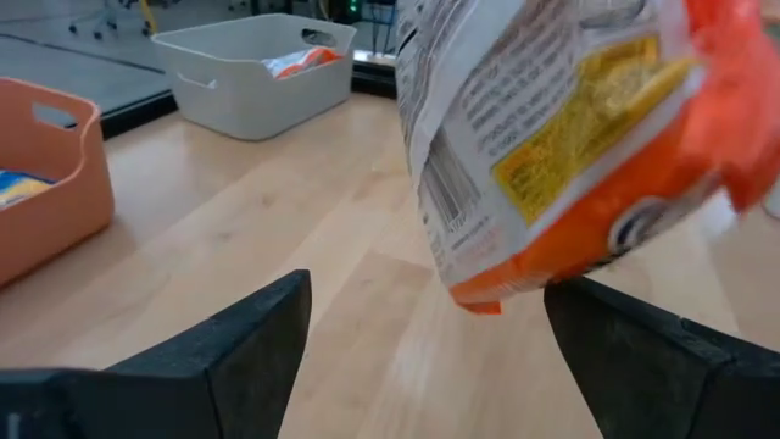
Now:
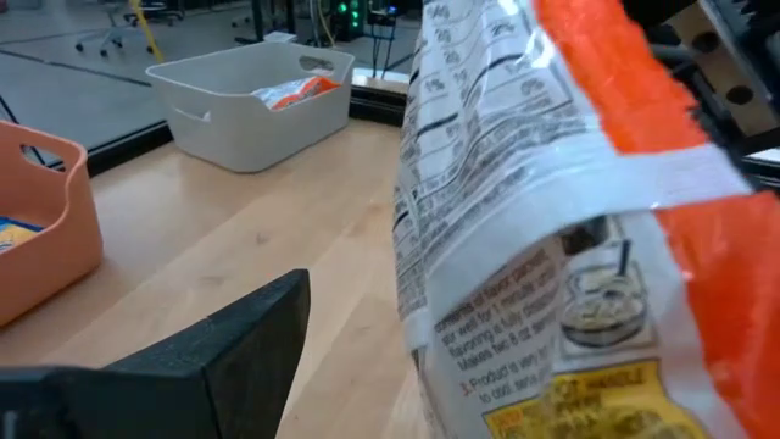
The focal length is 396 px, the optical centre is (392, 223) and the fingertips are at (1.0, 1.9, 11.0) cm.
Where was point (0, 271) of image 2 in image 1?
[12, 222]
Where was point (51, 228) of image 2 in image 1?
[66, 181]
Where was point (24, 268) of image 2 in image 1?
[41, 218]
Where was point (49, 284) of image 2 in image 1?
[60, 239]
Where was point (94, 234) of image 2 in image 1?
[107, 191]
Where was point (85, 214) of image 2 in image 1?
[99, 169]
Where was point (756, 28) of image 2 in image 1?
out of view
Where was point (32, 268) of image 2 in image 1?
[48, 218]
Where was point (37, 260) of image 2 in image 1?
[52, 212]
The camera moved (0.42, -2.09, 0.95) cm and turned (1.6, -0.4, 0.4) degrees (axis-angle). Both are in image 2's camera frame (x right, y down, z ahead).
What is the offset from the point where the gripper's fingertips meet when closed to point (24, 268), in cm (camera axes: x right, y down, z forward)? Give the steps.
Match in image 1: (41, 218)
Lens distortion: small
Without the rotation = (41, 218) rotated by (-1.6, 0.4, -0.4) degrees = (46, 231)
Disparity in y = 231 - 268 = -37 px
Pixels from centre = 231 - 223 = 8 px
Depth = (focal length * move down - pixels from centre * move ahead) / disparity = (396 * (-2.09) - 8 * 0.95) / (-37) = (-827.64 - 7.6) / (-37) = -835.24 / (-37) = 22.6 cm
Right of the camera: about -21.3 cm
Down from the camera: about 2.7 cm
Offset = (right, down, depth) - fingertips = (-21.3, 2.7, 22.6) - (1.0, 1.9, 11.0) = (-22.3, 0.8, 11.6) cm
Would closing now pinch that exact spot? no
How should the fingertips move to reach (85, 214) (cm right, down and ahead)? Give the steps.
Match in image 1: (99, 169)
Lens distortion: small
Without the rotation = (99, 169) rotated by (-1.6, 0.4, -0.4) degrees = (104, 182)
Disparity in y = 182 - 214 = -32 px
Pixels from centre = 182 - 223 = -41 px
Depth = (focal length * move down - pixels from centre * move ahead) / disparity = (396 * (-2.09) - (-41) * 0.95) / (-32) = (-827.64 - (-38.95)) / (-32) = -788.69 / (-32) = 24.6 cm
Right of the camera: about -19.3 cm
Down from the camera: about -0.6 cm
Offset = (right, down, depth) - fingertips = (-19.3, -0.6, 24.6) - (1.0, 1.9, 11.0) = (-20.3, -2.5, 13.6) cm
Would closing now pinch that exact spot? no
